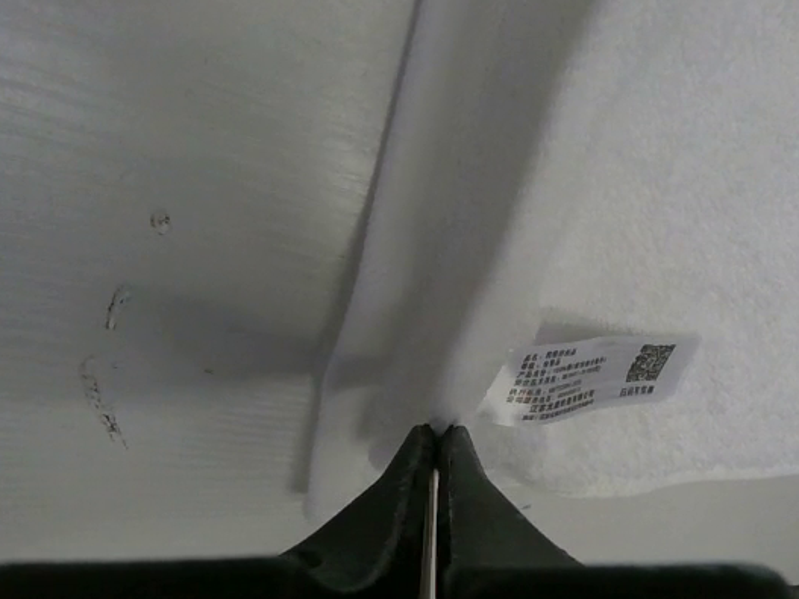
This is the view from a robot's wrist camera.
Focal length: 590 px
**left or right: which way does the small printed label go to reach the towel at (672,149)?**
right

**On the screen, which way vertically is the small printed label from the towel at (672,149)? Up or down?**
down

